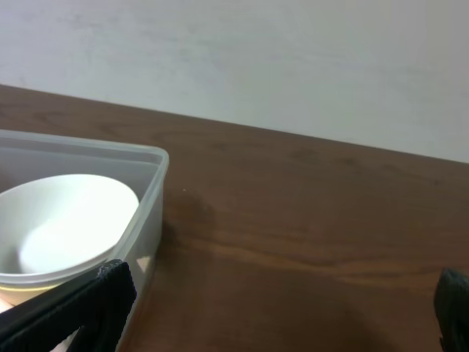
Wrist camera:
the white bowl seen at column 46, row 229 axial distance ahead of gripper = 0.141 metres
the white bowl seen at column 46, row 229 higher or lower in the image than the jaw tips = Higher
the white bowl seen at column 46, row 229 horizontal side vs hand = Left
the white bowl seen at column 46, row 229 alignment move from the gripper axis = Left by 0.191 metres, down by 0.076 metres
